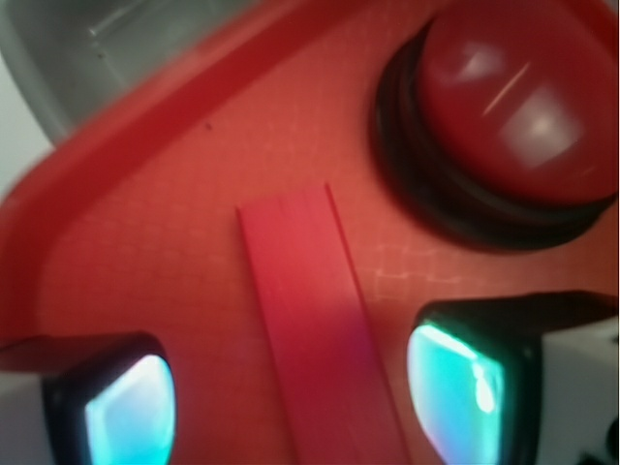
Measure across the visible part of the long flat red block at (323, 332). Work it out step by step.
Actual size ≈ 2.7 cm
Edges: (271, 347), (366, 321)
Apparent size = √((366 − 271)² + (347 − 321)²) = 98 px
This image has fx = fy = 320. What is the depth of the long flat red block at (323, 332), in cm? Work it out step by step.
Distance from the camera = focal length × actual size / apparent size = 320 × 2.7 / 98 = 8.8 cm
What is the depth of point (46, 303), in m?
0.104
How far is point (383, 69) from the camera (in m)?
0.115
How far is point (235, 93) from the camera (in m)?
0.117
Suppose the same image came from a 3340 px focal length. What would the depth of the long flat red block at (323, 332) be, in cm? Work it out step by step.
Distance from the camera = focal length × actual size / apparent size = 3340 × 2.7 / 98 = 92.0 cm
